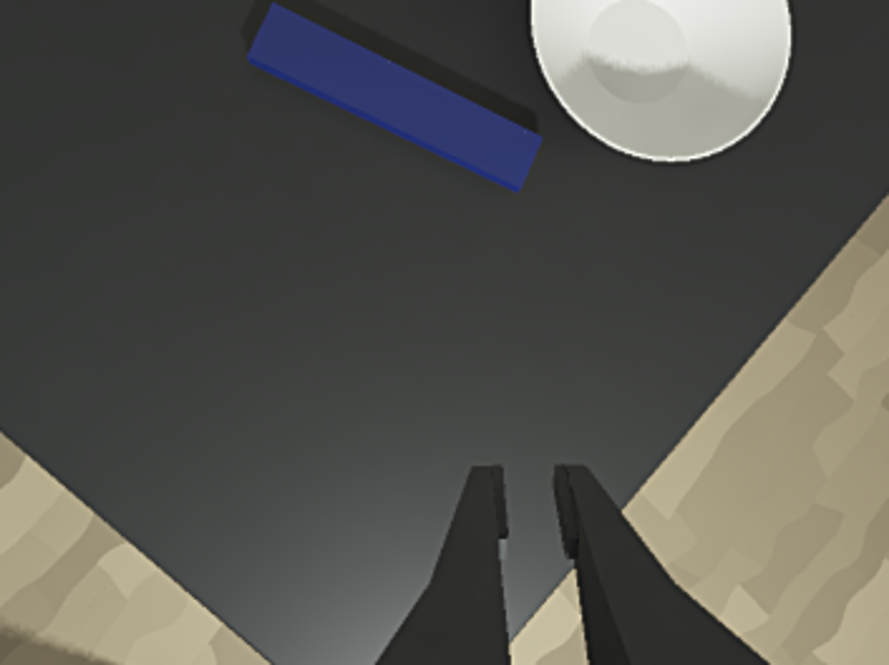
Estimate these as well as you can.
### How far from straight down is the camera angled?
9 degrees

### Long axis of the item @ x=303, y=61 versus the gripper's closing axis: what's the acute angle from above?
24 degrees

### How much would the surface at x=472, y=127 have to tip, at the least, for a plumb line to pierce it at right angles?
0 degrees

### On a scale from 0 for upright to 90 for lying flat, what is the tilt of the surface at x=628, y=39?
90 degrees

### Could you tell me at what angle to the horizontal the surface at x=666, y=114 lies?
36 degrees

